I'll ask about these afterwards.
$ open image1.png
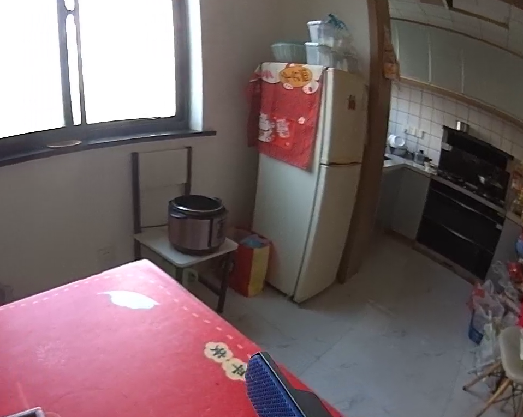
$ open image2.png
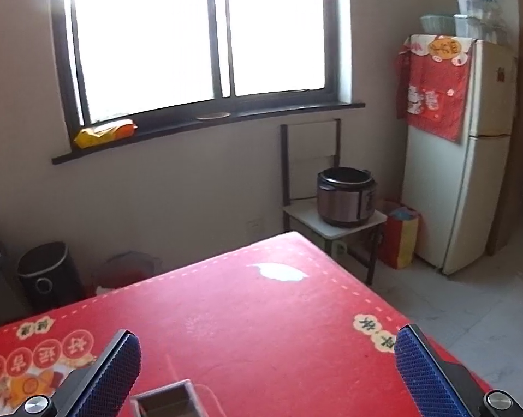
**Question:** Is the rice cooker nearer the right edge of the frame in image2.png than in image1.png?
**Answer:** yes

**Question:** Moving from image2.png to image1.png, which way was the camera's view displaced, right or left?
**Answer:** right

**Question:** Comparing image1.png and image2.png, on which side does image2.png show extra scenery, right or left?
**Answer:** left

